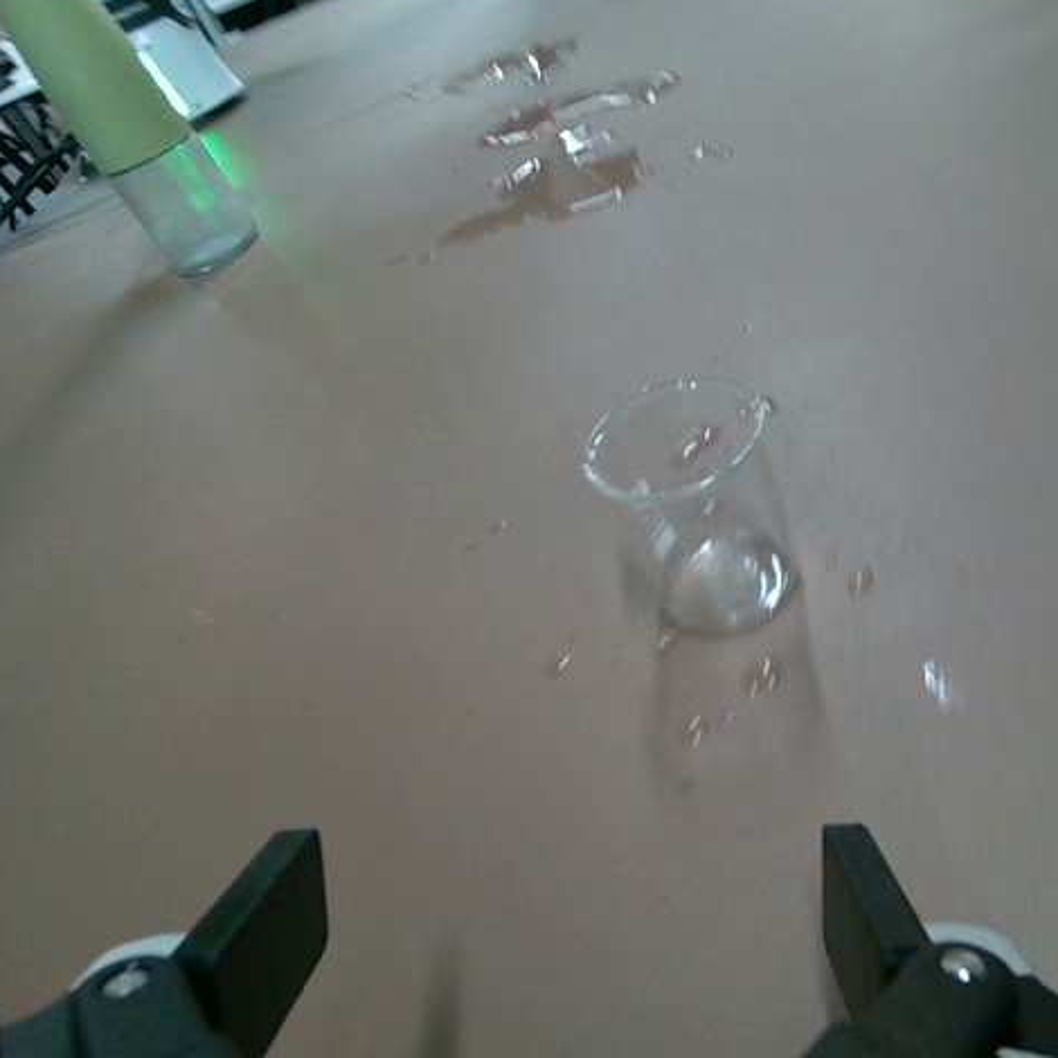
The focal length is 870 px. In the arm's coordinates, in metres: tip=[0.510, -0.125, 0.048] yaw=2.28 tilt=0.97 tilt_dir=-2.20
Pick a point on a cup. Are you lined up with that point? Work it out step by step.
Cup: pixel (676, 455)
Going straight down, the gripper lands at: (667, 951)
Offset right in the image ≈ 0.012 m
Offset up in the image ≈ 0.175 m
Image right, in the arm's axes = (cos(yaw), sin(yaw)) = (cos(2.28), sin(2.28)) = (-0.651, 0.759)
Image up, in the arm's axes = (-sin(yaw), cos(yaw)) = (-0.759, -0.651)
Move = offset right · image right + offset up · image up = 0.012 · (-0.651, 0.759) + 0.175 · (-0.759, -0.651) = (-0.141, -0.105) m
Target = tip + move = (0.510, -0.125) + (-0.141, -0.105) = (0.369, -0.230) m
Distance to move = √((-0.141)² + (-0.105)²) = 0.176 m
Lined up (within 0.02 m)? 0.176 ≥ 0.02, so no
